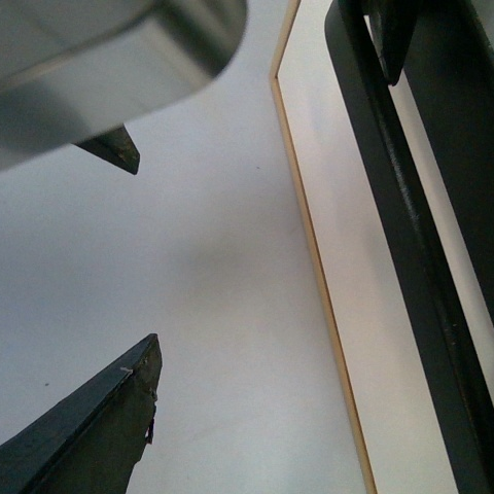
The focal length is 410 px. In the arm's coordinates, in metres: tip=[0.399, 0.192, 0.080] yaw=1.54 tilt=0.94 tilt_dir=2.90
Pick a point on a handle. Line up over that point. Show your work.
Handle: at (411, 257)
Going straight down, the gripper lands at: (228, 384)
Error right in the picture ≈ 0.016 m
Error up in the picture ≈ 0.018 m
Picture right, in the arm's axes = (cos(yaw), sin(yaw)) = (cos(1.54), sin(1.54)) = (0.031, 1.000)
Picture up, in the arm's axes = (-sin(yaw), cos(yaw)) = (-1.000, 0.031)
Move = error right * picture right + error up * picture up = 0.016 * (0.031, 1.000) + 0.018 * (-1.000, 0.031) = (-0.018, 0.017) m
Goal = tip + move = (0.399, 0.192) + (-0.018, 0.017) = (0.381, 0.209) m
Distance to move = sqrt((-0.018)^2 + 0.017^2) = 0.025 m
Lined up before the move (within 0.02 m)? 0.025 >= 0.02, so no
